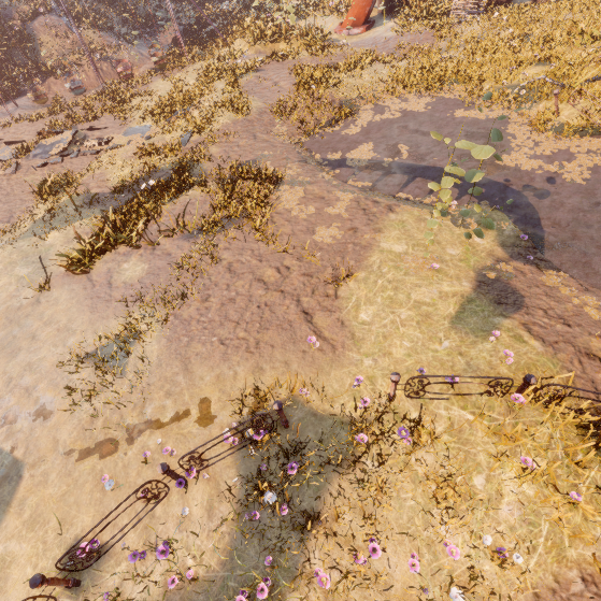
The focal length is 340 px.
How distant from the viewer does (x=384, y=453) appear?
5.75 meters

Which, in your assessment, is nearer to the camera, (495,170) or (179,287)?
(179,287)

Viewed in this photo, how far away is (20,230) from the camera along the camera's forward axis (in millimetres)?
11914

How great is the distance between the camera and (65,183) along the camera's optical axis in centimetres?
1417

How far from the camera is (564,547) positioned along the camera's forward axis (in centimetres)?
421

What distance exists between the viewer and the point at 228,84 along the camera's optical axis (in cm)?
1778

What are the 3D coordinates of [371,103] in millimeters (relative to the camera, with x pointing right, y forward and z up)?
(3233, 16305, 9033)

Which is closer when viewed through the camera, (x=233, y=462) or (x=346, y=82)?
(x=233, y=462)

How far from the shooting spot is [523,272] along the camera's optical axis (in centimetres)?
844

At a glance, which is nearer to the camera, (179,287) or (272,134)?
(179,287)

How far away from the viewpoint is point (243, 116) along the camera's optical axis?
15.5 meters

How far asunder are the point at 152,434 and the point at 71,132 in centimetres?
1835

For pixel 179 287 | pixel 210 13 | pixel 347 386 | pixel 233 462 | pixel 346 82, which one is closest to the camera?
pixel 233 462

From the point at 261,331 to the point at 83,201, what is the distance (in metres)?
9.54

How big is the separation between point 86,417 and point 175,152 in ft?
38.3

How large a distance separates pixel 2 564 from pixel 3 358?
485cm

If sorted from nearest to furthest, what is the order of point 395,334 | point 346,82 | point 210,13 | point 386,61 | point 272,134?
point 395,334
point 272,134
point 346,82
point 386,61
point 210,13

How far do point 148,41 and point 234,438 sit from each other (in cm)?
3703

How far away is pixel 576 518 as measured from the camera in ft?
14.7

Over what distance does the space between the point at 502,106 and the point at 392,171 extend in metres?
6.18

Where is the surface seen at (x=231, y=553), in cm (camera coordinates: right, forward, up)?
(-106, 510, -387)

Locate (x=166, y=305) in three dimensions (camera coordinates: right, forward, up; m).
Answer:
(-3.45, 8.67, -0.15)

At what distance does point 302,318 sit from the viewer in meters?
7.85
